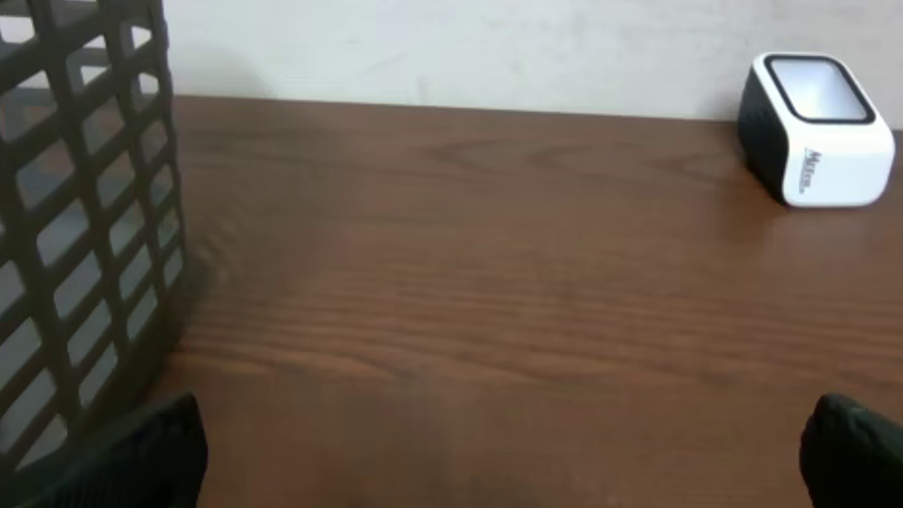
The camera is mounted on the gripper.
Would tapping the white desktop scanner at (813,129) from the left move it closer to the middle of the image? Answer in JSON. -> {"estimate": "no"}
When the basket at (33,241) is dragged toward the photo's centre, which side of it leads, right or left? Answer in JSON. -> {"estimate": "right"}
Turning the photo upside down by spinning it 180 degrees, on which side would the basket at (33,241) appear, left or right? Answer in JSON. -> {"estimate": "right"}
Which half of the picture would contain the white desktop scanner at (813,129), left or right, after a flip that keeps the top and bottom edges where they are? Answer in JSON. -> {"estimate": "left"}
